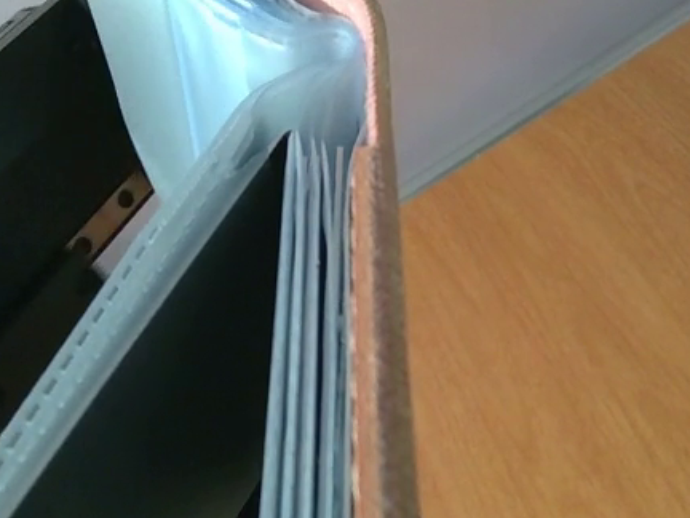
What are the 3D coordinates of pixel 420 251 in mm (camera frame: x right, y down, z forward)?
(78, -7, 659)

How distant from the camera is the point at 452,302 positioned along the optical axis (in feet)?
1.990

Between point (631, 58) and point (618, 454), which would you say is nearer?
point (618, 454)

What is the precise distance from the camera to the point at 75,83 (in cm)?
16.5

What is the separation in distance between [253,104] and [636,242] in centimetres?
51.1

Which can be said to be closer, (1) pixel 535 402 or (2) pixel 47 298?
(2) pixel 47 298

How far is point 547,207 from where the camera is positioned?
61.1 centimetres

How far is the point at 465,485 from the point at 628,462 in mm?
125

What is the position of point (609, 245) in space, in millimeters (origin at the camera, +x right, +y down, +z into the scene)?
(231, -12, 558)

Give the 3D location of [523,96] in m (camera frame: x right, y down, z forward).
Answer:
(0.205, -0.187, 0.738)

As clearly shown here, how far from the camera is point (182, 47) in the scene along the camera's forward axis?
0.489ft

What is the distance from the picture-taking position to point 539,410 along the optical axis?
0.510 metres

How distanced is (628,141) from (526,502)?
34.8 cm

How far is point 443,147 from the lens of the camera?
0.758 m

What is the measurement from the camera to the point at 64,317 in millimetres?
167

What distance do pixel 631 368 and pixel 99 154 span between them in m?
0.447

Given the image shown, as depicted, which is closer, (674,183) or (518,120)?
(674,183)

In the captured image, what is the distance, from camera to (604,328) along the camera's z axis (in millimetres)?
520

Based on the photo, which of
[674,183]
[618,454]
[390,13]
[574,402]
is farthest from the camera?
[390,13]

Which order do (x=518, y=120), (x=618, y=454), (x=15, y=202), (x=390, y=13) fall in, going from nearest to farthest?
(x=15, y=202), (x=618, y=454), (x=390, y=13), (x=518, y=120)

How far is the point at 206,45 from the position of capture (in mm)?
141

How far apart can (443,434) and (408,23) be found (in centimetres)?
39.8

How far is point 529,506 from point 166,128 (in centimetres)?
42.2
